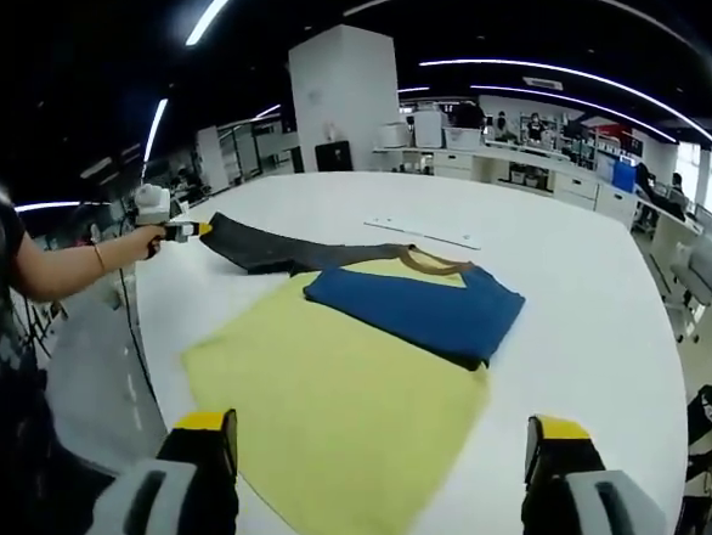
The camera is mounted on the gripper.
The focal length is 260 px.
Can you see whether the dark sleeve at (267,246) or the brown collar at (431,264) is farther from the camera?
the dark sleeve

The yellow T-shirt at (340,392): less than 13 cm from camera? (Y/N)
N

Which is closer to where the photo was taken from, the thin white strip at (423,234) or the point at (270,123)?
the thin white strip at (423,234)

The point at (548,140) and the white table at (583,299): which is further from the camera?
the point at (548,140)

